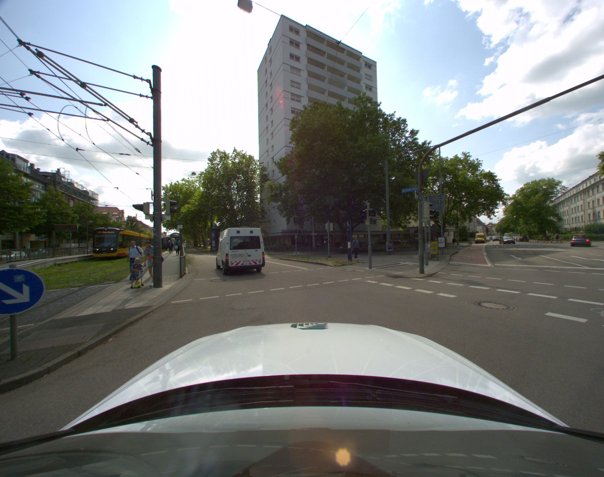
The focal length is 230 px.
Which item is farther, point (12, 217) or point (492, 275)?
point (12, 217)

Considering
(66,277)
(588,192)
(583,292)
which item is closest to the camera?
(583,292)

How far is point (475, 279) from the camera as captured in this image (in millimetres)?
8572

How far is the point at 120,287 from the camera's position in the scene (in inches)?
335

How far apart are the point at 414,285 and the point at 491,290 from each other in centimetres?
207

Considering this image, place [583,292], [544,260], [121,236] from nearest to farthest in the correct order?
[583,292] < [544,260] < [121,236]

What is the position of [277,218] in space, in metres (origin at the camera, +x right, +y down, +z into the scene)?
(-6.19, -4.01, 48.24)

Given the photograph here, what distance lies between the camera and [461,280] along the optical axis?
840 cm

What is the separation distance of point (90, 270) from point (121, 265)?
310 centimetres

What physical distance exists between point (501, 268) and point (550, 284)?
4588 millimetres

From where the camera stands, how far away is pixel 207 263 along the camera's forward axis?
18.9 m

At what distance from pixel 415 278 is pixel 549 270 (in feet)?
21.3

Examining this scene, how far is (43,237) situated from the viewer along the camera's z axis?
46.0m

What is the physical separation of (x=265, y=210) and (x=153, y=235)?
47146 mm

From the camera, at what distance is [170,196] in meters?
53.6

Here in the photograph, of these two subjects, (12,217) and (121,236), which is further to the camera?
(12,217)

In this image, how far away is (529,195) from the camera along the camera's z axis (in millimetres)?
63912

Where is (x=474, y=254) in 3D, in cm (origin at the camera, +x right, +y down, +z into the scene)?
(1509, 158, 2027)

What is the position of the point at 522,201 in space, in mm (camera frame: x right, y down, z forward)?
(61923, -9985, 64813)

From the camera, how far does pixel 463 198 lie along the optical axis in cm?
4344

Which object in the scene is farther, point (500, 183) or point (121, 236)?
point (500, 183)

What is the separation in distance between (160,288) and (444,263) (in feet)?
48.4

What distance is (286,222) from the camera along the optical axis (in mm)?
44104
